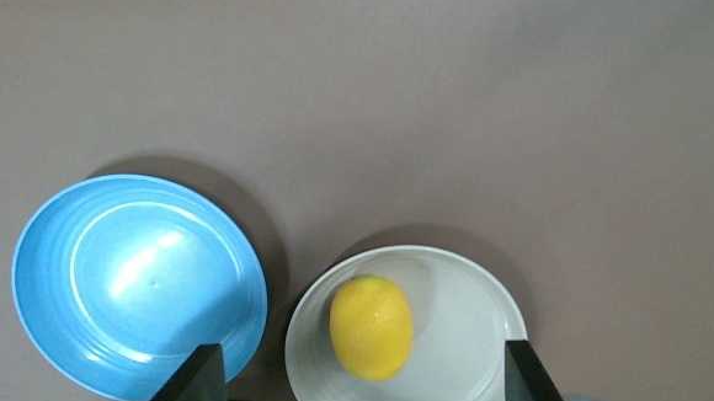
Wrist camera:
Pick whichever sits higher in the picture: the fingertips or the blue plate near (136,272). the blue plate near (136,272)
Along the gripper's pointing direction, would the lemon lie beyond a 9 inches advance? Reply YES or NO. NO
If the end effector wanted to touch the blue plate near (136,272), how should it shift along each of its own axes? 7.6 inches left / 1.6 inches down / 8.2 inches forward
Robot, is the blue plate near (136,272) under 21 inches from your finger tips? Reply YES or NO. YES
